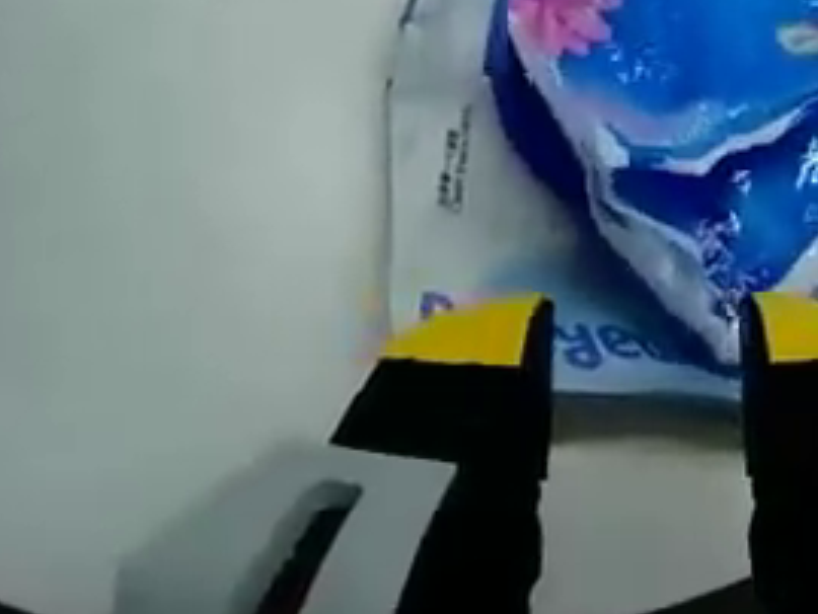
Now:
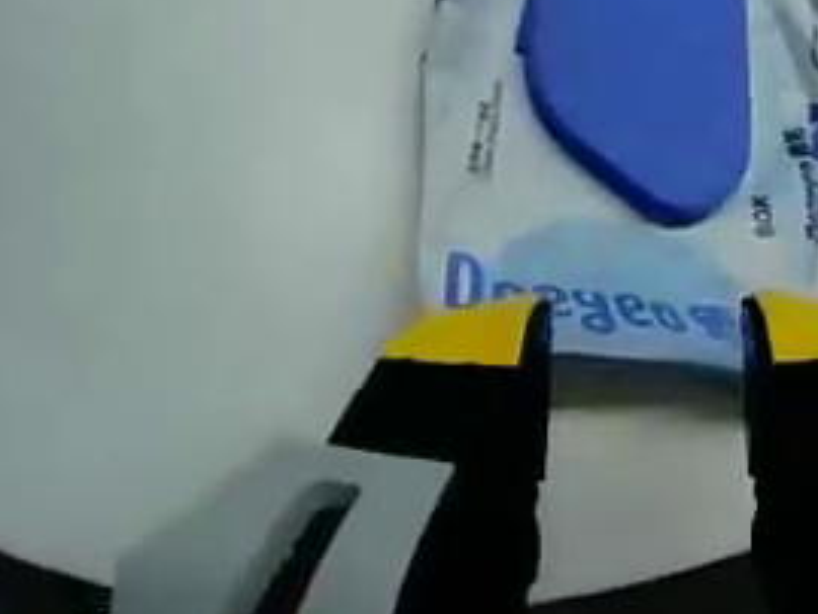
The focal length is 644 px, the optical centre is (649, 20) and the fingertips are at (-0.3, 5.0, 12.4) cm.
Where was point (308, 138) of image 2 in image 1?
[275, 171]
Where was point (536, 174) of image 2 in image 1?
[509, 205]
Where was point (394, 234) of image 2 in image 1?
[367, 264]
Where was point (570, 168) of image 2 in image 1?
[544, 196]
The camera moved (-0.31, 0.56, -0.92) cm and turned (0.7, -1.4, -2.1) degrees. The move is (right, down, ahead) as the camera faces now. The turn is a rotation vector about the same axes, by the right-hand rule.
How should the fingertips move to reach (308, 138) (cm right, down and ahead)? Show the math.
Same point in image 1: (275, 171)
Lens distortion: too large to triangulate
Depth ~ 14.7 cm
Right of the camera ~ -8.8 cm
Down from the camera ~ 3.0 cm
Offset = (right, down, depth) - fingertips = (-8.8, 3.0, 14.7) - (-0.3, 5.0, 12.4) = (-8.5, -2.0, 2.3) cm
Between the fingers? no
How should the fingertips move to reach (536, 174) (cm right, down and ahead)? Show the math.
Same point in image 1: (509, 205)
Lens distortion: small
With the camera's turn undone = (509, 205) rotated by (-0.7, 1.4, 2.1) degrees = (518, 208)
Disparity in y = 208 - 174 = 34 px
Pixels from centre = 208 - 20 = 188 px
Depth = (focal length * move down - pixels from centre * move ahead) / disparity = (644 * 0.56 - 188 * (-0.92)) / 34 = (360.64 - (-172.96)) / 34 = 533.6 / 34 = 15.7 cm
Right of the camera ~ -2.8 cm
Down from the camera ~ 3.9 cm
Offset = (right, down, depth) - fingertips = (-2.8, 3.9, 15.7) - (-0.3, 5.0, 12.4) = (-2.5, -1.1, 3.3) cm
Between the fingers? no
